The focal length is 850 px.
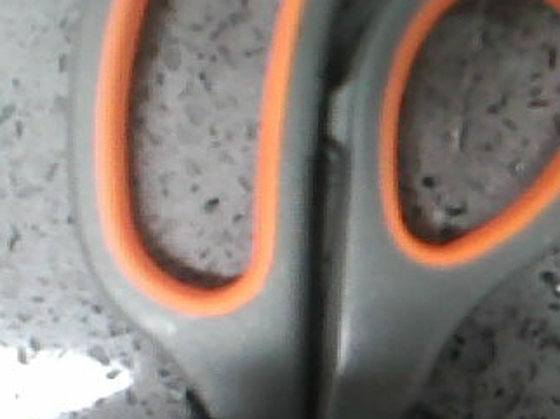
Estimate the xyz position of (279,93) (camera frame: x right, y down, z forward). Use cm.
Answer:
(0.0, -1.6, 11.7)

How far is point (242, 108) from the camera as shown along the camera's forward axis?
12.5 centimetres

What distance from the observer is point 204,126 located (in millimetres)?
125

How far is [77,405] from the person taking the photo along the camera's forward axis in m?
0.124

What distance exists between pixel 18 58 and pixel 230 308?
0.156ft

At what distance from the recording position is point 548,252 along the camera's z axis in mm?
127

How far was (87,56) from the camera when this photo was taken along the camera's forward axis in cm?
12.2

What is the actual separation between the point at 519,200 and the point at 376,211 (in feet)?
0.075

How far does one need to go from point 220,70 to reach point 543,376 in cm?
6.6

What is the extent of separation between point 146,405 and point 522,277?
5.9 centimetres

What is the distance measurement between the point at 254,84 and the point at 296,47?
0.011 m

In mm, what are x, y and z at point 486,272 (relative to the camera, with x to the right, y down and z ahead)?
(28, 9, 115)

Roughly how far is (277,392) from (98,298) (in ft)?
0.101

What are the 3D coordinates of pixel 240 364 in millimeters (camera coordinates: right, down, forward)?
(-5, 21, 112)

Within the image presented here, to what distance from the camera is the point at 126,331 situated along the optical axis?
124 mm

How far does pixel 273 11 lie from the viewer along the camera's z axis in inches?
4.92

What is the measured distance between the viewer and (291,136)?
0.379 ft

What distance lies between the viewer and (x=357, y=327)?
11.5cm
